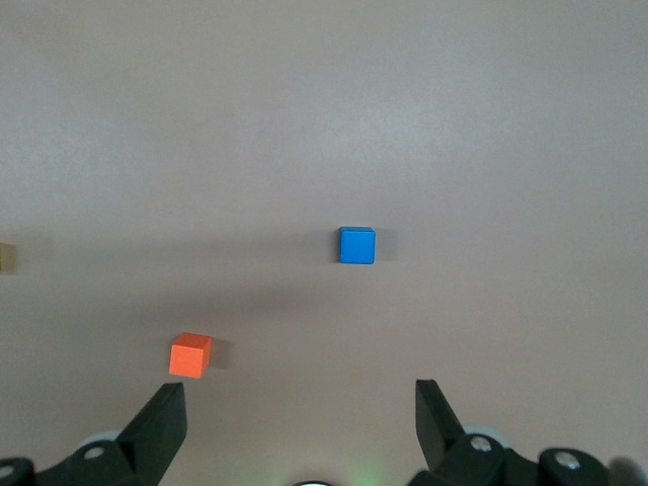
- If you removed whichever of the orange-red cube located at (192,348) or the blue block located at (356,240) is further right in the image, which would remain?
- The orange-red cube
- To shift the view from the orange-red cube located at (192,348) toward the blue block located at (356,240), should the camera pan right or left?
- Right
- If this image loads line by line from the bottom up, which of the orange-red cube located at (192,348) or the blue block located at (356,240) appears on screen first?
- The orange-red cube
